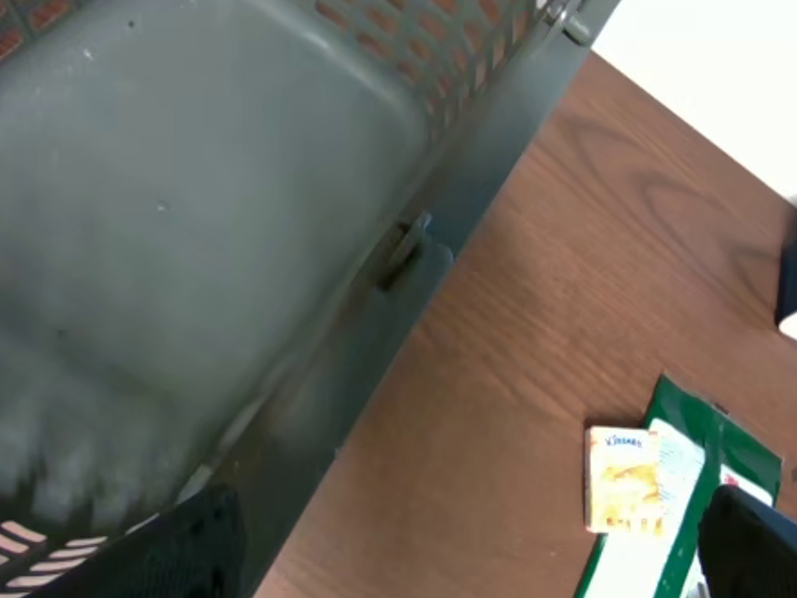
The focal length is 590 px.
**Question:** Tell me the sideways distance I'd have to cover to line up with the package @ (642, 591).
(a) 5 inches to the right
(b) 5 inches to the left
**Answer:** a

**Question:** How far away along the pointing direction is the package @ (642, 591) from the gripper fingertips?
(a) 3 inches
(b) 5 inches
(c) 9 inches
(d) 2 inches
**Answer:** c

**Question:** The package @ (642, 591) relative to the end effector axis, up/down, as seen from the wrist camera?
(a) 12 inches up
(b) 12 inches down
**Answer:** b

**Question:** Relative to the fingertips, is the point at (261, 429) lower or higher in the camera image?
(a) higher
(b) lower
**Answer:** a

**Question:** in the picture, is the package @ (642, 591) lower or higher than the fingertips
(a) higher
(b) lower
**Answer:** b

